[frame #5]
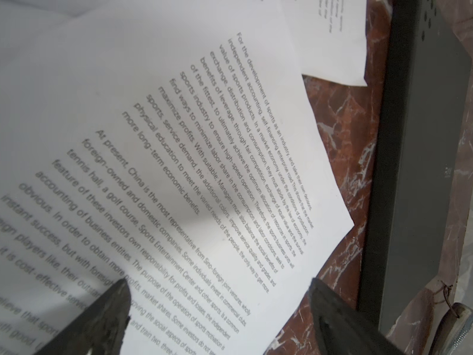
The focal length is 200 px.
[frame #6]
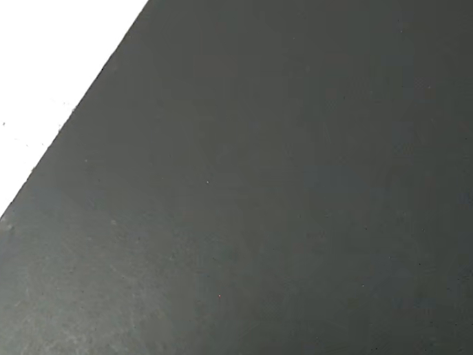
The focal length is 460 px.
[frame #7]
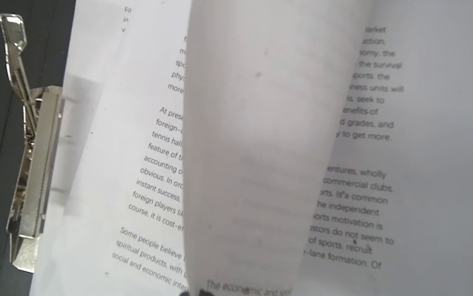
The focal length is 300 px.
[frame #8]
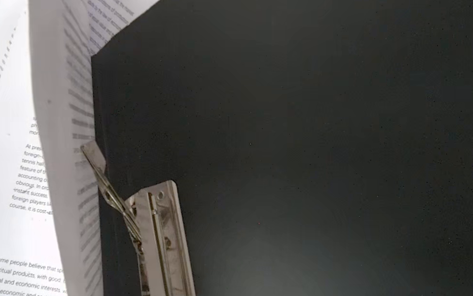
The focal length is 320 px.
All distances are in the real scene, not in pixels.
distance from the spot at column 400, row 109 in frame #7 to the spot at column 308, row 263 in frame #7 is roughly 3.3 in
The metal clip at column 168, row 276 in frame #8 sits 6.6 in from the camera.
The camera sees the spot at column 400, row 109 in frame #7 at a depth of 6.2 in.
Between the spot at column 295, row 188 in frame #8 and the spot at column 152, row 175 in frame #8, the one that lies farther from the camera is the spot at column 152, row 175 in frame #8.
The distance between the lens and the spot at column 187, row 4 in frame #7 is 6.5 in.
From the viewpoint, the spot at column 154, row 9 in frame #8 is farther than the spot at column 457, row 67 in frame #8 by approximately 2.7 in.
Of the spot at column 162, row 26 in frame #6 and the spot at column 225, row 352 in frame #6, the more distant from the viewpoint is the spot at column 162, row 26 in frame #6.
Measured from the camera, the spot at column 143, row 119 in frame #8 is 8.0 in away.
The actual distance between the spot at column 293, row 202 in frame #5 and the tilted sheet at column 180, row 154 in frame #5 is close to 3.6 in.
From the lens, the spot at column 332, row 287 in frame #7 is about 6.0 in away.
